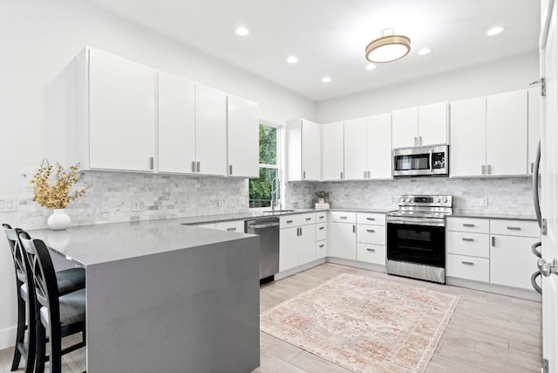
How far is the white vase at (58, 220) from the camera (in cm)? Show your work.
Endpoints: (47, 219), (71, 219)
Real span ≈ 19.2 cm
Span in the image = 71 - 47 = 24 px
Focal length ≈ 300 px
Distance = focal length × real span / span in the image = 300 × 19.2 / 24 = 240.0 cm
